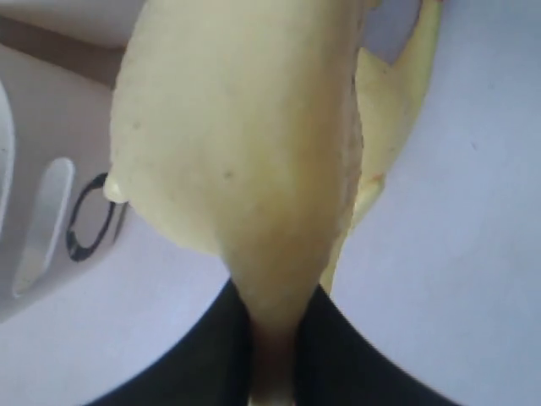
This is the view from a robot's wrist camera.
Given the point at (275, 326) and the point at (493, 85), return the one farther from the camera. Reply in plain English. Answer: The point at (493, 85), by depth.
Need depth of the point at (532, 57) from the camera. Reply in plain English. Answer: It's about 0.283 metres away.
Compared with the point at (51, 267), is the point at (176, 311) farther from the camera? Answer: yes
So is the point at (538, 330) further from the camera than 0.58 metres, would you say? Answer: no
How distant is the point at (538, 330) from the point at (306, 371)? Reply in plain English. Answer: 0.291 metres
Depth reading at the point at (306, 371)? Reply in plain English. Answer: Its depth is about 0.079 metres.
